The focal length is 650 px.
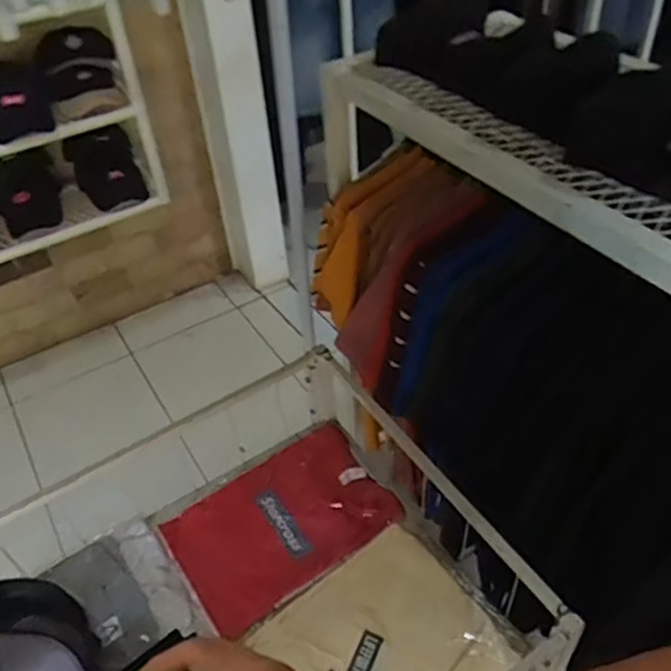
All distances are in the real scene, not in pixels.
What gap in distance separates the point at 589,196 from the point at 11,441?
6.042ft

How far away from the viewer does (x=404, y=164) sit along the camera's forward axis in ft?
3.585

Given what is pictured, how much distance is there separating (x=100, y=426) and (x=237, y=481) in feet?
3.337

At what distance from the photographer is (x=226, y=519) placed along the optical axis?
112.1 cm

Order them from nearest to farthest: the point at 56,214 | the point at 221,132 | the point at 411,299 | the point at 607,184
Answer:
the point at 607,184
the point at 411,299
the point at 56,214
the point at 221,132

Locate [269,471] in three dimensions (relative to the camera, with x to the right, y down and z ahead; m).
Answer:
(-0.123, 0.252, 1.197)

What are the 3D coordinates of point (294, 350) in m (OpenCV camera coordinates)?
(-0.132, 0.049, 2.105)

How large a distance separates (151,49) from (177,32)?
0.085m

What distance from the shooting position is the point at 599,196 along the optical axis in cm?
73.8

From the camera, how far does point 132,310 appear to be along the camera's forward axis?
229.3 centimetres

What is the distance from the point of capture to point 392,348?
1092mm

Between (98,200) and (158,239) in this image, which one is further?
(158,239)

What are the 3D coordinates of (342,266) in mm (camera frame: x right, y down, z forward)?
(14, -128, 1199)

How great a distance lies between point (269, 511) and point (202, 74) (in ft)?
4.219

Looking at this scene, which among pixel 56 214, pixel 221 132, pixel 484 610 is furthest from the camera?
pixel 221 132

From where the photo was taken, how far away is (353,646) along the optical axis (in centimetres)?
92.7

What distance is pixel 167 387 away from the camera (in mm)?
2110

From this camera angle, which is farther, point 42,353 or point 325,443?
point 42,353

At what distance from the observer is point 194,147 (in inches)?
79.91

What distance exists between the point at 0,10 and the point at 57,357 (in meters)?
1.868

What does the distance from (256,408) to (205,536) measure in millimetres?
237

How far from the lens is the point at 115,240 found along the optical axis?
208.2cm

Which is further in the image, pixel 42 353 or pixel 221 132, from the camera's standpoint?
pixel 42 353
